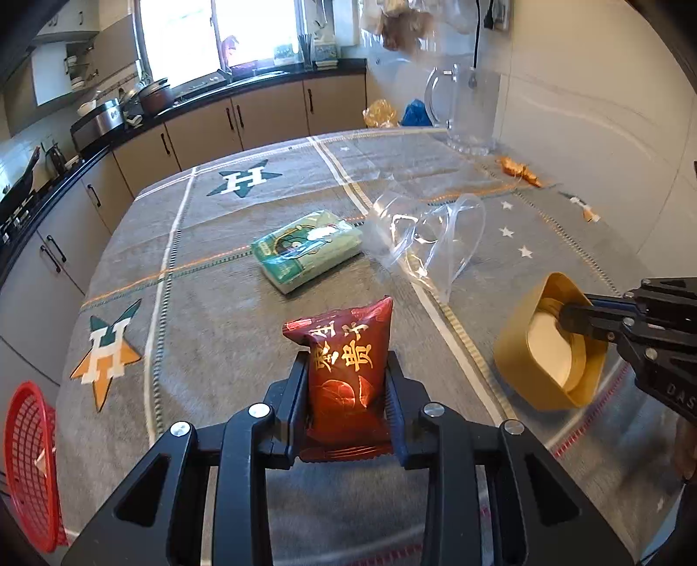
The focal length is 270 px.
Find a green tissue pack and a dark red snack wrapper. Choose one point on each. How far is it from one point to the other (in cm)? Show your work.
Green tissue pack: pixel (305, 248), depth: about 19.5 cm
Dark red snack wrapper: pixel (349, 331), depth: about 10.3 cm
Gap in the image plane: about 5.6 cm
Depth gap = 19.5 - 10.3 = 9.2 cm
Straight-line distance = sqrt(gap in the image plane^2 + depth gap^2) = sqrt(5.6^2 + 9.2^2) = 10.8 cm
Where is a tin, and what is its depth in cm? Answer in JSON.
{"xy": [516, 348], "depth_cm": 10.5}
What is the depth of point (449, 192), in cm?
27.8
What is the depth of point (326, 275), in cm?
20.1
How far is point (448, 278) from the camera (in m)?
0.193
